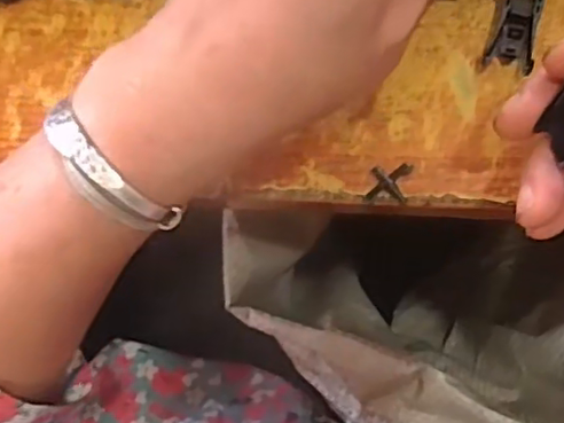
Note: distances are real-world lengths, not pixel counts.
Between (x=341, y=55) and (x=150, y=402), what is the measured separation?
0.979 ft

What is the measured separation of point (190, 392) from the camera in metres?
0.450

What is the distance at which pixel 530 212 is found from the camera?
0.227 meters

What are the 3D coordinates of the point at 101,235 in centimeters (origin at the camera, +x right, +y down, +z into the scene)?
(-5.6, 0.8, 23.2)

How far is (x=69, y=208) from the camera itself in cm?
22.8

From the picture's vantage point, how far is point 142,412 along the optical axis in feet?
1.468

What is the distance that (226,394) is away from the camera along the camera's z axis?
1.474 ft

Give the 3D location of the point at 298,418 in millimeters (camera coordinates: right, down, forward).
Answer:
(11, 122, 412)

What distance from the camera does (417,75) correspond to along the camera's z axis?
29.7 cm

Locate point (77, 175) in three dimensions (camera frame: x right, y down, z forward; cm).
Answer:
(-6.2, -1.1, 22.7)

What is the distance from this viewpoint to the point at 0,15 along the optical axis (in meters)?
0.341

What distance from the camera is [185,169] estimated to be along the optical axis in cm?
22.6

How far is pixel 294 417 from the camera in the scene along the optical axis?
414mm
